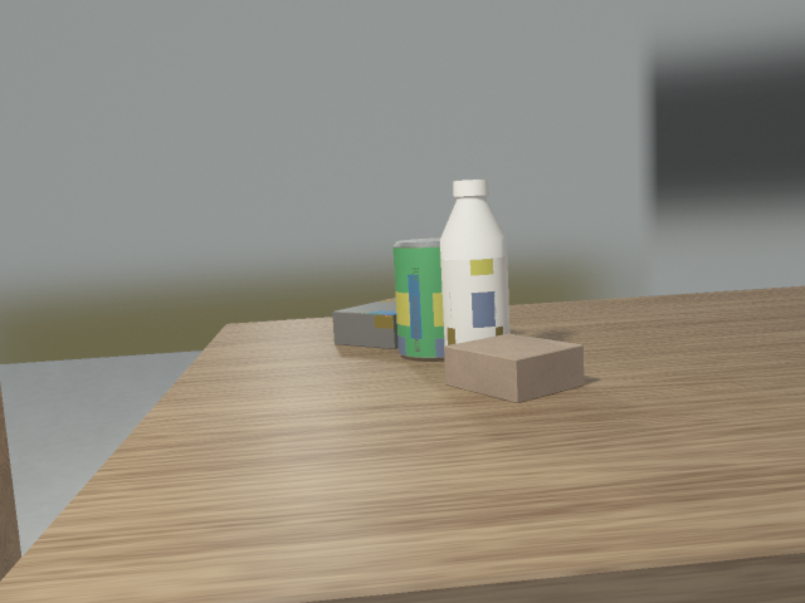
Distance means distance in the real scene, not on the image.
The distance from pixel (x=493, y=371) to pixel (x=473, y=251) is 0.116 m.
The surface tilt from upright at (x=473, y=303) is 0°.
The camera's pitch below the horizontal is 7°.
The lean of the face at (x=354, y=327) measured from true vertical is 0°.
